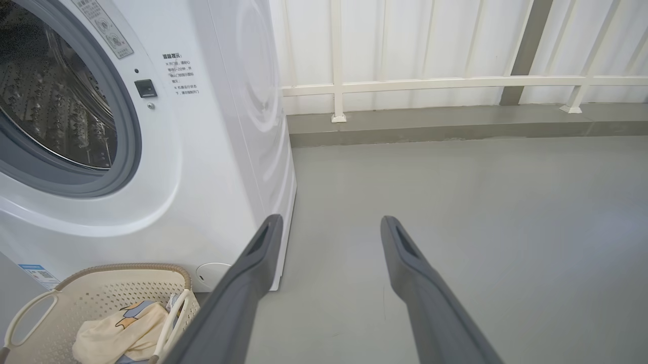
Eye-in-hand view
| farther item, the spot at column 168, row 200 vs the spot at column 279, row 201 | spot at column 279, row 201 |
| farther item, the spot at column 308, row 89 vs the spot at column 327, row 235 | spot at column 308, row 89 |
| distance from camera to the spot at column 428, row 125 (millimeters) | 1098 |
| estimated depth of the spot at column 499, row 129 (millimeters) | 1074 |
| the spot at column 347, row 100 distance from viewpoint (millimeters) | 1254 |
| the spot at column 347, row 100–the spot at column 308, row 89 distance (millimeters) | 257 |
| true distance the spot at column 428, row 125 to the spot at column 327, row 235 (millimeters) | 723 |
